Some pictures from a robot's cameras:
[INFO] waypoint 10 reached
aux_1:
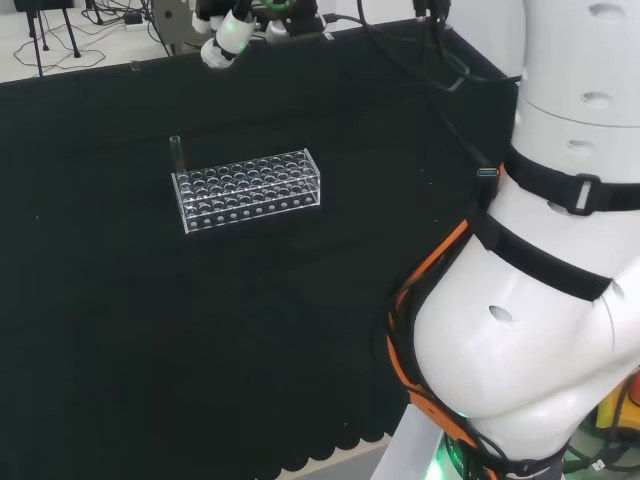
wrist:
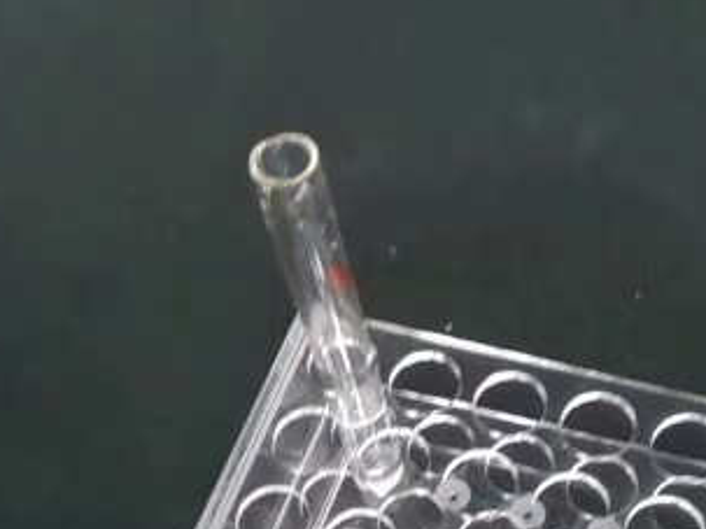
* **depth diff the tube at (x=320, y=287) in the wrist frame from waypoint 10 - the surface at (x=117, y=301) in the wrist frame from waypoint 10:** -6.0in
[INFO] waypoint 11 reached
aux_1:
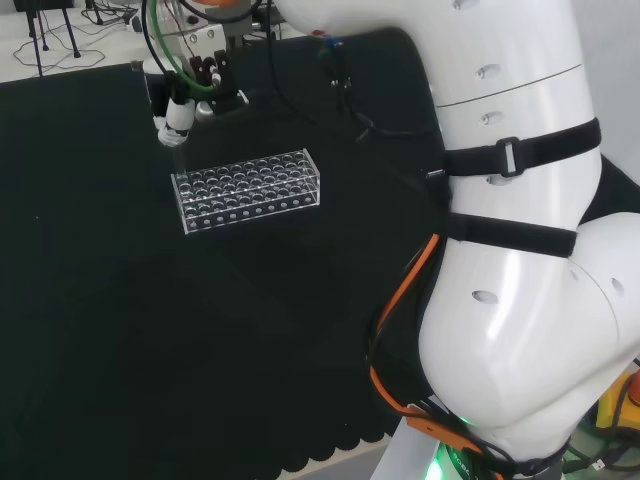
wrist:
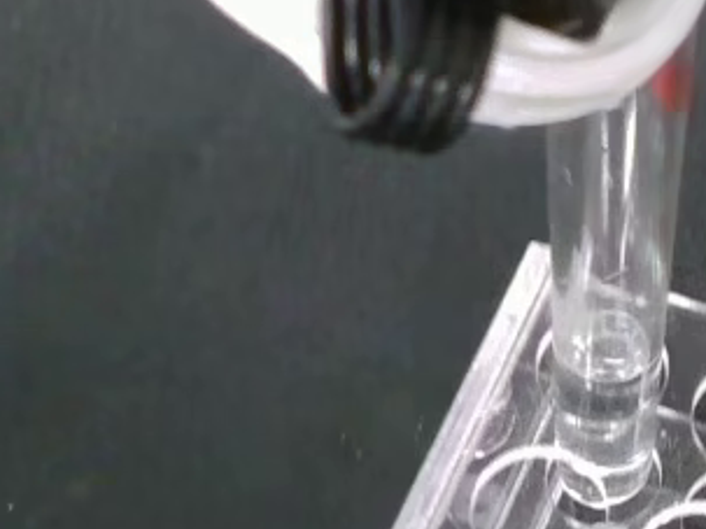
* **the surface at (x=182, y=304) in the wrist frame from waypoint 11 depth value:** 12.2in
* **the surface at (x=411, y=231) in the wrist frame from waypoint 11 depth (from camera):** 12.3in
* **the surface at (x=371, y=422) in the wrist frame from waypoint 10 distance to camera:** 15.8in
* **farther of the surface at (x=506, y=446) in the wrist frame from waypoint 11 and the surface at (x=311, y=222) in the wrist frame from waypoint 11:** the surface at (x=311, y=222) in the wrist frame from waypoint 11
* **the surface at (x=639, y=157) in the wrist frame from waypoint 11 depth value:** 6.3in
